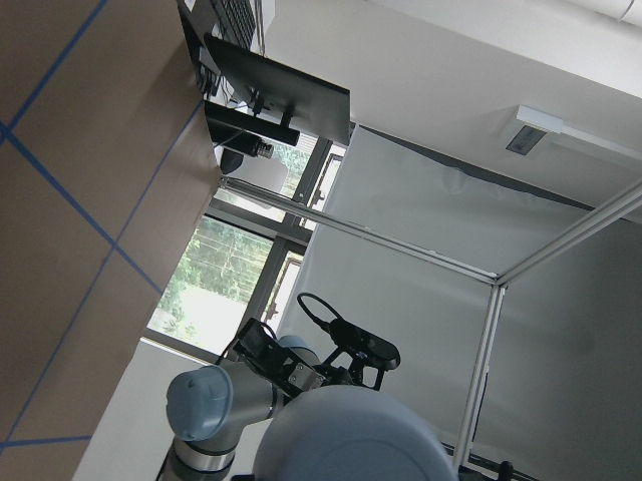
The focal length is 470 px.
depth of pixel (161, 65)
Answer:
~819 millimeters.
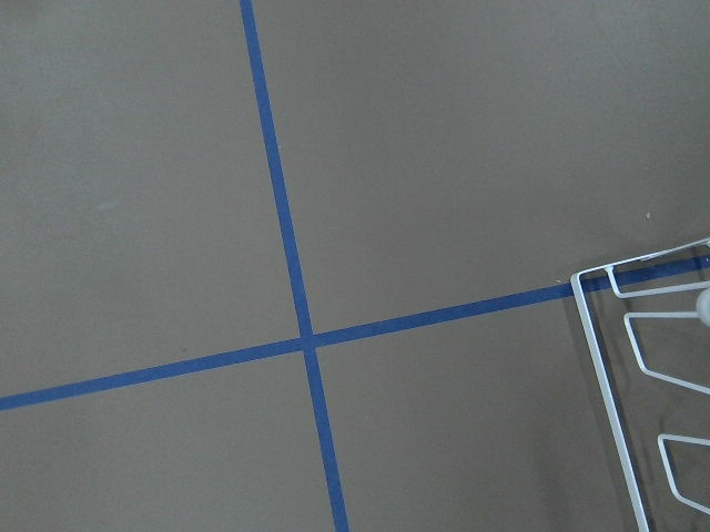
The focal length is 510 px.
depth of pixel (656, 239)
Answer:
~398 millimeters.
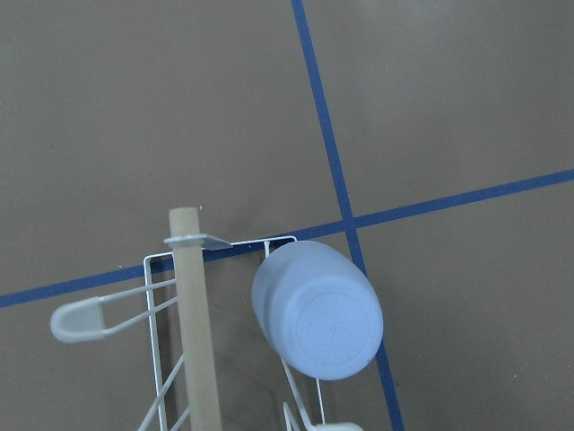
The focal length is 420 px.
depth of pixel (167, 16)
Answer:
~394 millimeters.
